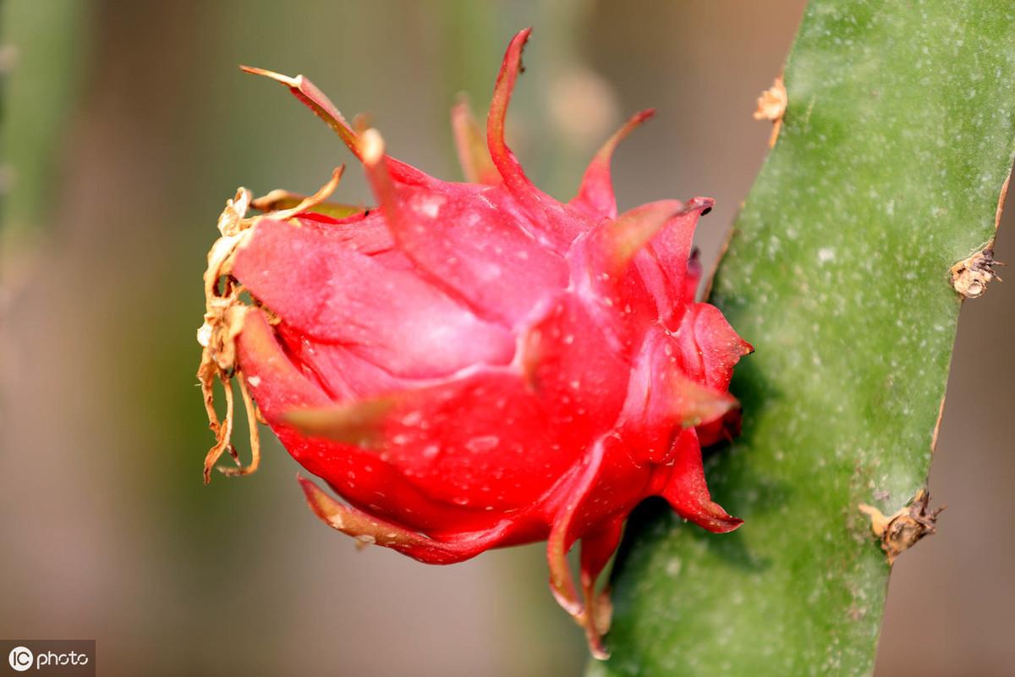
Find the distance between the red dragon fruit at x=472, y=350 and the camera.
0.280 meters.
